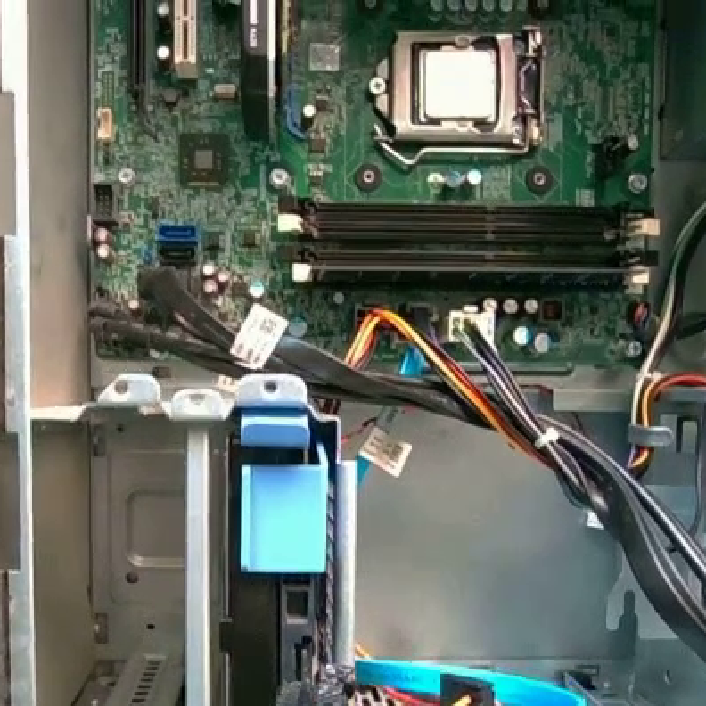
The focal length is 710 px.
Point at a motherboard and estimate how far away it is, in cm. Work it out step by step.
Location: (437, 161)
Edges: (95, 182), (652, 186)
Size in pixels = √((652 − 95)² + (186 − 182)²) = 557 px
Real size ≈ 24.1 cm
Distance = focal length × real size ÷ size in pixels = 710 × 24.1 ÷ 557 = 30.7 cm
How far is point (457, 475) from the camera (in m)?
0.333
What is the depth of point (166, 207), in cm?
30.4
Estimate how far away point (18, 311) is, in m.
0.158
